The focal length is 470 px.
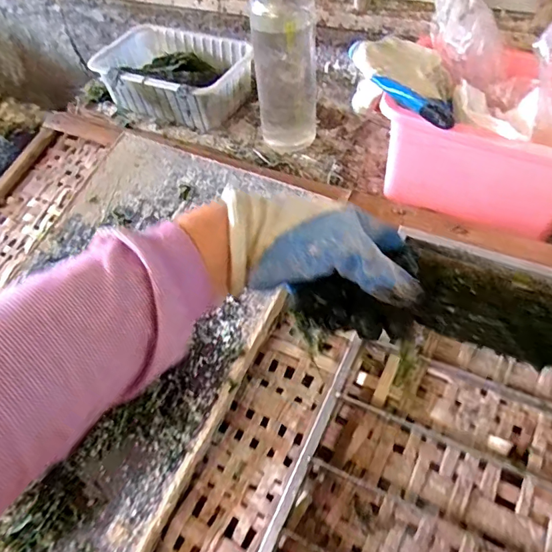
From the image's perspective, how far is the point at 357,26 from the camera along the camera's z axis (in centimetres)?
69.3

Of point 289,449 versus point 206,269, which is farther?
point 289,449

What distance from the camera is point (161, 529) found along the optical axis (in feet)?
1.422

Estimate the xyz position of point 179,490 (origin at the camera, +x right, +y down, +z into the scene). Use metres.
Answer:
(-0.092, 0.205, 0.446)

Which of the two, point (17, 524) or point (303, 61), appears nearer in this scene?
point (17, 524)

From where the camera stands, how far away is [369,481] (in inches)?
16.71

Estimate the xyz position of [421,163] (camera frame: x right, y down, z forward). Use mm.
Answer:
(184, -144, 594)

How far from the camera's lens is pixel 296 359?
50.2 cm

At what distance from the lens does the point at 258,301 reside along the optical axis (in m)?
0.510

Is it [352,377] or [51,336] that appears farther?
[352,377]

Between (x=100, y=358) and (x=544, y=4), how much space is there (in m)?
0.657

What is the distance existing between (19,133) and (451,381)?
4.148 feet

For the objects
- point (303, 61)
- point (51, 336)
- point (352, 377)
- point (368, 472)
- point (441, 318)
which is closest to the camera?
point (51, 336)

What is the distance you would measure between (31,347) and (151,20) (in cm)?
80.2

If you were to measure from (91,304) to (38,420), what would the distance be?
2.47 inches

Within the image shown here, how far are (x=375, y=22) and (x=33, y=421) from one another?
0.682m

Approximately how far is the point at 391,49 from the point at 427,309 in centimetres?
38.7

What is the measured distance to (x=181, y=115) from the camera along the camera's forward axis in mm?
776

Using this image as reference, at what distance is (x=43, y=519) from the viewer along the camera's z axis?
44.6 centimetres

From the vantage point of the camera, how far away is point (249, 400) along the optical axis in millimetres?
489

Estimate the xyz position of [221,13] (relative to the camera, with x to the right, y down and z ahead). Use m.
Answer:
(-0.092, -0.442, 0.787)

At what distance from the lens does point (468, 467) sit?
417mm

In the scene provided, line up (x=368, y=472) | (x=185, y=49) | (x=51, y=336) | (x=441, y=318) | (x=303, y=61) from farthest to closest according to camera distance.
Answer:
(x=185, y=49) → (x=303, y=61) → (x=368, y=472) → (x=441, y=318) → (x=51, y=336)
